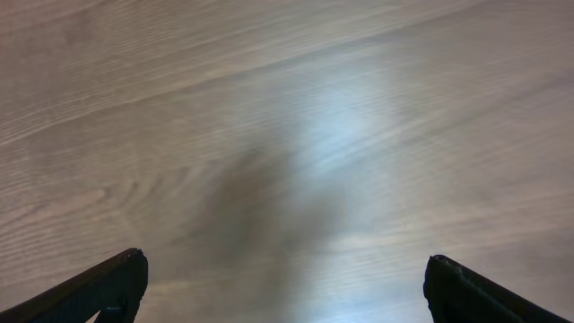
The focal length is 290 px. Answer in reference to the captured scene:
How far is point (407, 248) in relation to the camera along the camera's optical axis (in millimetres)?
320

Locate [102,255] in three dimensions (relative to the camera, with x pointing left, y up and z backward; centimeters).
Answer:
(21.1, -10.6, -32.8)

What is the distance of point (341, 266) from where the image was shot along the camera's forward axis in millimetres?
322

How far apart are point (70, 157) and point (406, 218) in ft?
1.257

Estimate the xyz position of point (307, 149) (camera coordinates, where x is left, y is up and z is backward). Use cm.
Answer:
(-2.0, 1.4, -32.0)

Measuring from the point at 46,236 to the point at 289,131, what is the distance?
0.302m

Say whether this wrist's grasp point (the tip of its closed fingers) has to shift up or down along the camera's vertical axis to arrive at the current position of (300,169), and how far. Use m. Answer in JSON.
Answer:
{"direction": "up", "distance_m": 0.026}

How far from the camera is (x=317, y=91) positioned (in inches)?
12.54

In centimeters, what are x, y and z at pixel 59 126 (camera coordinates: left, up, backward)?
(25.9, 4.1, -32.6)

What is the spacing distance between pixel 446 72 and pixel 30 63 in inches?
18.20

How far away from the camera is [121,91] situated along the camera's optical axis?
1.061ft

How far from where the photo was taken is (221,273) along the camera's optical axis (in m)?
0.325

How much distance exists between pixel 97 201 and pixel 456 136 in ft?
1.332

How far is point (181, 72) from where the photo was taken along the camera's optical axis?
321mm

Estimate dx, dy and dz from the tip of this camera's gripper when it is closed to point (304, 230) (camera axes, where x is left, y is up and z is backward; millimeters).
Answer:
(-19, -41, -227)

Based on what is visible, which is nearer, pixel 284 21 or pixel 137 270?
pixel 137 270

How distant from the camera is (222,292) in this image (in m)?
0.326

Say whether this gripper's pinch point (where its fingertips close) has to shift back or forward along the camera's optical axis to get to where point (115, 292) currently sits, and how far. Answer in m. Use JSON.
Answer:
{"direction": "back", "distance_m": 0.017}

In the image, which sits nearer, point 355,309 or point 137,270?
point 137,270

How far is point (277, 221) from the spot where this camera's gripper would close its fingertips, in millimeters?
230

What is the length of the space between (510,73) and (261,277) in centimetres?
35.4

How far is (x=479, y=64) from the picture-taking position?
314 mm

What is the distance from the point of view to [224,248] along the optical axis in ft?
1.065

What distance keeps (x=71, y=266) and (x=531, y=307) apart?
41.2 cm
